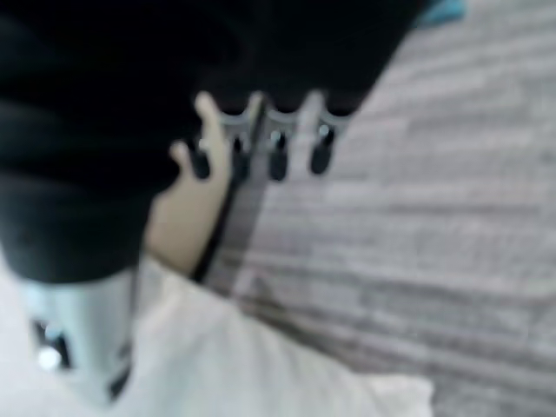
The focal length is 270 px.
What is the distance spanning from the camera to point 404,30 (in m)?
0.06

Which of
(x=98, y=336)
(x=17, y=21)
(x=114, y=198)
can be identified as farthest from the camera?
(x=98, y=336)

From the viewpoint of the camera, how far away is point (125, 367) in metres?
0.10

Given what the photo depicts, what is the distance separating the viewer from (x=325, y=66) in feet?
0.22

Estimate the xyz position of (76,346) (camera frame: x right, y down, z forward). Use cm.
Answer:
(-6.0, 4.0, 8.8)

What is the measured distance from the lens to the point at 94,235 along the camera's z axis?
0.07m

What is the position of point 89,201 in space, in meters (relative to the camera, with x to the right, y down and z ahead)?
(-0.038, -0.004, 0.060)

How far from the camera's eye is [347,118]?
104 mm

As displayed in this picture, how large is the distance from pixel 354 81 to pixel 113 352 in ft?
0.38

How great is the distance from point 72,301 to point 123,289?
1.3 centimetres

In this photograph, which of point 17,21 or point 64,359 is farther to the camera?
point 64,359

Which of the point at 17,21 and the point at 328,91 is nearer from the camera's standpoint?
the point at 17,21

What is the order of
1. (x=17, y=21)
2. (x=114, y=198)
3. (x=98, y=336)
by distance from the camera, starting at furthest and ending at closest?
(x=98, y=336), (x=114, y=198), (x=17, y=21)

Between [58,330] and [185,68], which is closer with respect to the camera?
[185,68]

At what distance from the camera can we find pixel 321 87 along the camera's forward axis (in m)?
0.07

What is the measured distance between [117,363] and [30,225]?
2.51 inches

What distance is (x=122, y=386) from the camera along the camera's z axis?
110mm

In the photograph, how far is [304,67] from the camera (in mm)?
65

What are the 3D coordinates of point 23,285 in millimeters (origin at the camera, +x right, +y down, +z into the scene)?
(-64, 17, 73)

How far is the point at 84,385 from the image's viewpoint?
3.89 inches

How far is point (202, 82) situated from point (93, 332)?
0.08 meters

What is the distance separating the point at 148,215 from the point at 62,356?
5.9 cm

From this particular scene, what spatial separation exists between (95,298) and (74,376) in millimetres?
38
